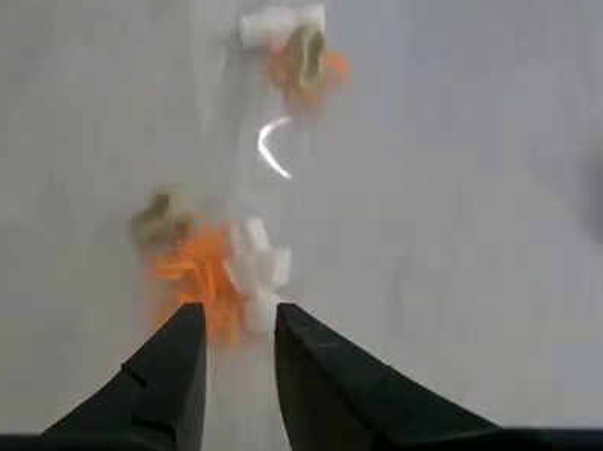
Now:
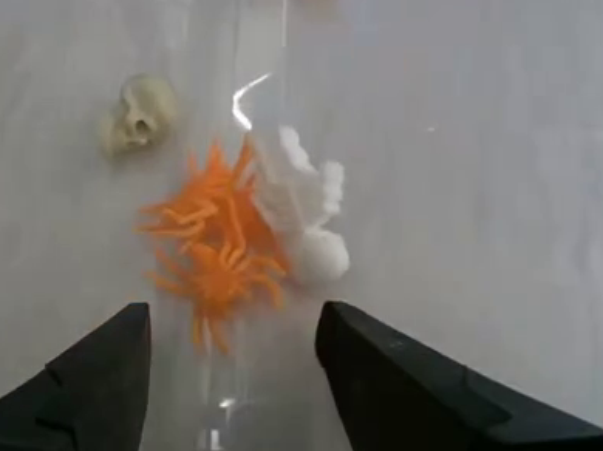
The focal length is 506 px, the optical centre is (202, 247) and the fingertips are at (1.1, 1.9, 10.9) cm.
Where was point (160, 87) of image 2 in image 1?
[178, 190]
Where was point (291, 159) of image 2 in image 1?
[255, 242]
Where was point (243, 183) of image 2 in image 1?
[220, 256]
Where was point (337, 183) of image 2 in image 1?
[286, 262]
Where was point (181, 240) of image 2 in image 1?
[167, 283]
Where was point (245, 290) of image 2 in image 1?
[212, 332]
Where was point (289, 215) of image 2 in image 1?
[248, 281]
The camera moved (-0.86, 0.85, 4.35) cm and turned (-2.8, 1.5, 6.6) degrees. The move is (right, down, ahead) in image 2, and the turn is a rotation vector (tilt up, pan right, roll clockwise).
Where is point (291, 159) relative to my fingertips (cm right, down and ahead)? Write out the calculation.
In image 1: (255, 242)
Lens distortion: small
Corrected for the turn = (255, 242) rotated by (2.8, -1.5, -6.6) degrees = (239, 212)
Disparity in y = 212 - 159 = 53 px
Pixels from centre = 212 - 247 = -35 px
Depth = (focal length · move down - pixels from centre · move ahead) / disparity = (506 · 0.85 - (-35) · 4.35) / 53 = (430.1 - (-152.25)) / 53 = 582.35 / 53 = 11.0 cm
Right of the camera = (x - centre x) · depth / focal length = (291 - 202) · 11.0 / 506 = 1.9 cm
Down from the camera = (y - centre y) · depth / focal length = (159 - 247) · 11.0 / 506 = -1.9 cm
Offset = (right, down, depth) - fingertips = (1.9, -1.9, 11.0) - (1.1, 1.9, 10.9) = (0.8, -3.8, 0.1) cm
Between the fingers? no
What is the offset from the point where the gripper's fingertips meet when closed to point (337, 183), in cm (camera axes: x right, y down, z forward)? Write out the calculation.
In image 1: (286, 262)
Lens distortion: small
Corrected for the turn = (286, 262) rotated by (2.8, -1.5, -6.6) degrees = (272, 228)
Disparity in x = 272 - 337 = -65 px
Pixels from centre = 272 - 202 = 70 px
Depth = (focal length · move right - pixels from centre · move ahead) / disparity = (506 · (-0.86) - 70 · 4.35) / (-65) = (-435.16 - 304.5) / (-65) = -739.66 / (-65) = 11.4 cm
Right of the camera = (x - centre x) · depth / focal length = (337 - 202) · 11.4 / 506 = 3.0 cm
Down from the camera = (y - centre y) · depth / focal length = (183 - 247) · 11.4 / 506 = -1.4 cm
Offset = (right, down, depth) - fingertips = (3.0, -1.4, 11.4) - (1.1, 1.9, 10.9) = (1.9, -3.3, 0.5) cm
Between the fingers? no
